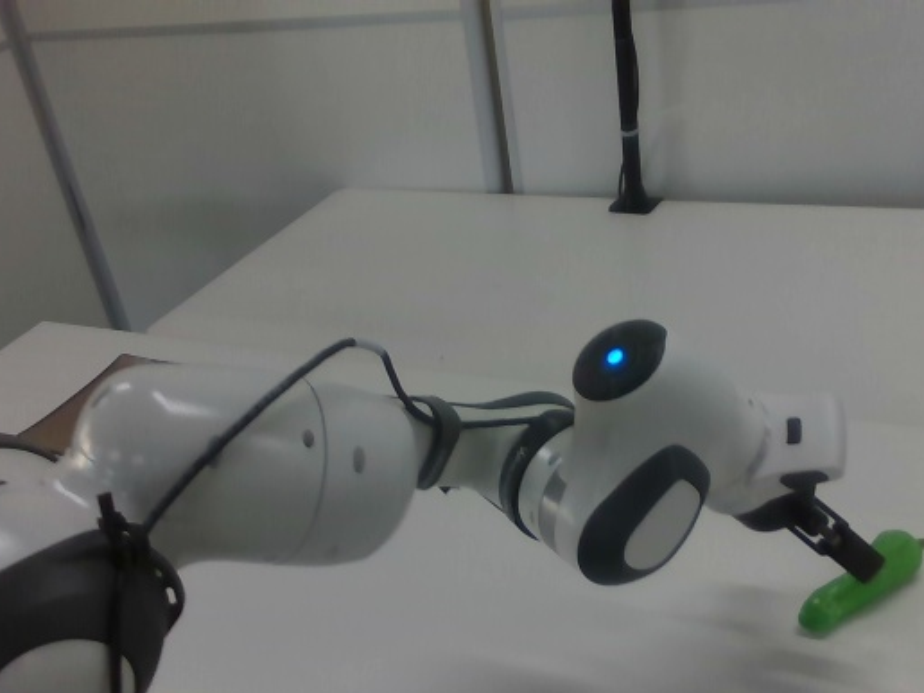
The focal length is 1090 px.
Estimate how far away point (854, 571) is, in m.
0.859
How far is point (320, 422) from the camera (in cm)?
59.2
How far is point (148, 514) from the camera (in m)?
0.541
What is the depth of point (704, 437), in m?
0.742
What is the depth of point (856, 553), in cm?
85.1
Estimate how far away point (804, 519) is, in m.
0.854
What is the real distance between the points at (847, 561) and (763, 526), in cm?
7.0
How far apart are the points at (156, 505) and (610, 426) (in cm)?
30.5
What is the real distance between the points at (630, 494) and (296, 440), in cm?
24.9
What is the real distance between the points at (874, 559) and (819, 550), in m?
0.044
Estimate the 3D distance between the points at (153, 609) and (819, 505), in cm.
55.8
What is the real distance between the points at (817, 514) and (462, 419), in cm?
29.9
